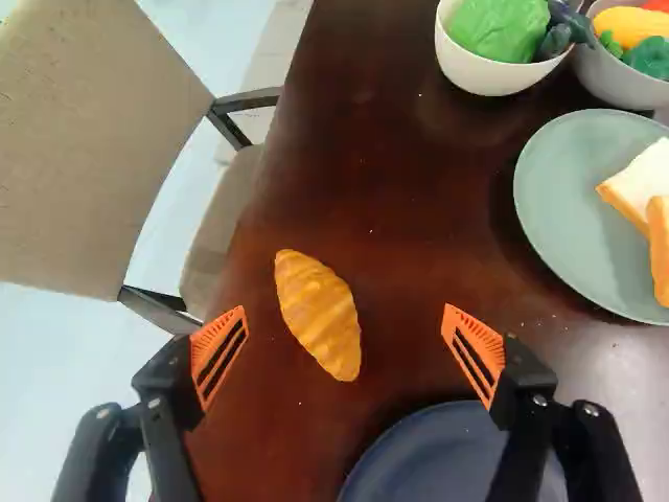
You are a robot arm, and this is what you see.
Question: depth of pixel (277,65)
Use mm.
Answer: 1348 mm

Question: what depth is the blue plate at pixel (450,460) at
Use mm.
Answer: 210 mm

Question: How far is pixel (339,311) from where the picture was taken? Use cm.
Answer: 22 cm

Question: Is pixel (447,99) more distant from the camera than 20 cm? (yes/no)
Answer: yes

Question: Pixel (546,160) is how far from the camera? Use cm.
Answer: 28 cm

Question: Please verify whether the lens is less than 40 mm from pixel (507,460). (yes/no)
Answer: no

